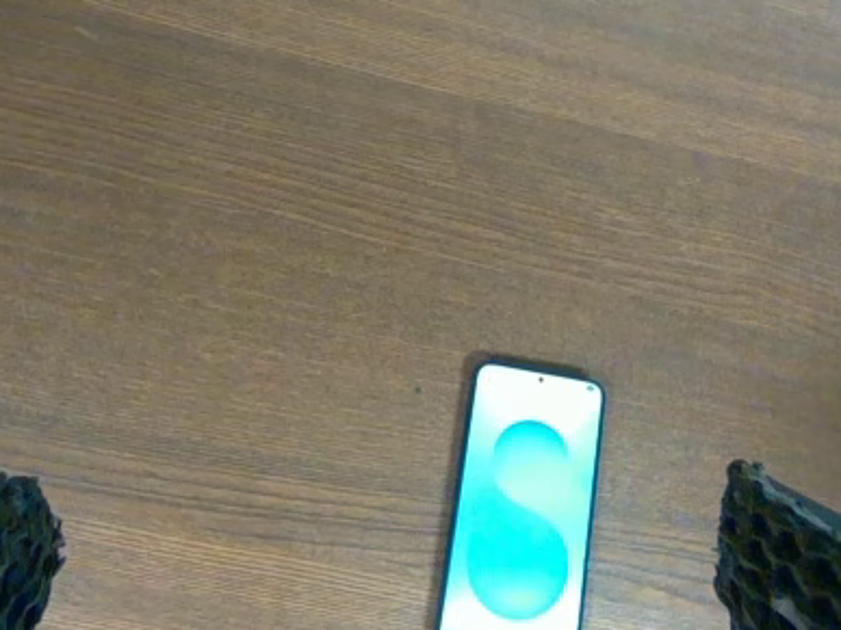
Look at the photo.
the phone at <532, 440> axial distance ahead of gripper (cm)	23.4
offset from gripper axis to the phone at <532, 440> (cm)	right 7.8, down 18.4
